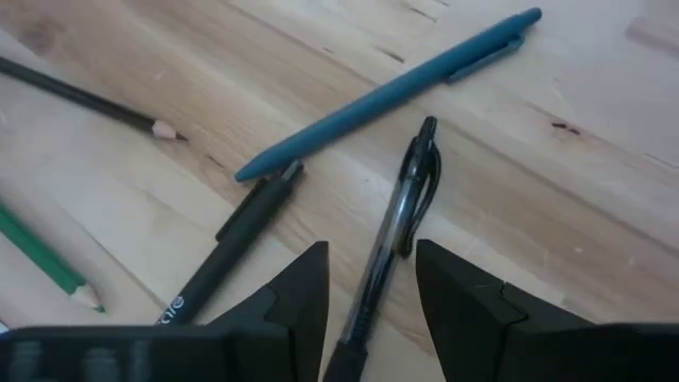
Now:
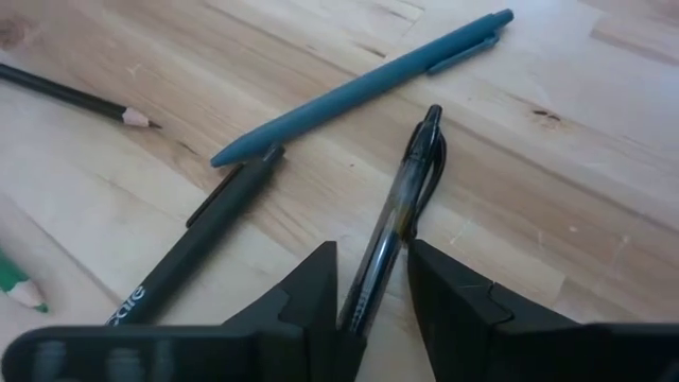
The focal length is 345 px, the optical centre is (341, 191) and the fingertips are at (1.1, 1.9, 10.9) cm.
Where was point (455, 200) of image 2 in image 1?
[466, 218]
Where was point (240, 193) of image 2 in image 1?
[263, 210]
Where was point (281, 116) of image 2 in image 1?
[302, 130]
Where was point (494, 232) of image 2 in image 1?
[501, 251]
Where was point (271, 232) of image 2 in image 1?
[291, 245]
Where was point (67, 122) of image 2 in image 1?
[102, 132]
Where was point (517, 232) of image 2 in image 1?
[523, 252]
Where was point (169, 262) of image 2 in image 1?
[202, 274]
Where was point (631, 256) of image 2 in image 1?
[634, 278]
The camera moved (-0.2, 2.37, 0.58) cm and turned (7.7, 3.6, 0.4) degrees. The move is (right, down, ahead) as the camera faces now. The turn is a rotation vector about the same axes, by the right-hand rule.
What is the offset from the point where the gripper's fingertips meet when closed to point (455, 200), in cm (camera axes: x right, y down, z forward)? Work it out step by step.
Same point in image 1: (466, 218)
Lens distortion: small
Without the rotation = (466, 218) rotated by (-7.7, -3.6, -0.4) degrees = (444, 264)
Disparity in y = 264 - 200 = 64 px
Pixels from centre = 264 - 191 = 73 px
Depth = (focal length * move down - pixels from centre * move ahead) / disparity = (345 * 2.37 - 73 * 0.58) / 64 = (817.65 - 42.34) / 64 = 775.31 / 64 = 12.1 cm
Right of the camera = (x - centre x) * depth / focal length = (455 - 341) * 12.1 / 345 = 4.0 cm
Down from the camera = (y - centre y) * depth / focal length = (200 - 191) * 12.1 / 345 = 0.3 cm
Offset = (right, down, depth) - fingertips = (4.0, 0.3, 12.1) - (1.1, 1.9, 10.9) = (2.9, -1.6, 1.2) cm
Would closing now pinch that exact spot? no
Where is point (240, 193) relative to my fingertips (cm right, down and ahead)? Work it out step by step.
Same point in image 1: (263, 210)
Lens distortion: small
Without the rotation = (263, 210) rotated by (-7.7, -3.6, -0.4) degrees = (239, 259)
Disparity in y = 259 - 193 = 66 px
Pixels from centre = 259 - 191 = 68 px
Depth = (focal length * move down - pixels from centre * move ahead) / disparity = (345 * 2.37 - 68 * 0.58) / 66 = (817.65 - 39.44) / 66 = 778.21 / 66 = 11.8 cm
Right of the camera = (x - centre x) * depth / focal length = (240 - 341) * 11.8 / 345 = -3.5 cm
Down from the camera = (y - centre y) * depth / focal length = (193 - 191) * 11.8 / 345 = 0.1 cm
Offset = (right, down, depth) - fingertips = (-3.5, 0.1, 11.8) - (1.1, 1.9, 10.9) = (-4.6, -1.8, 0.9) cm
Would closing now pinch that exact spot? maybe
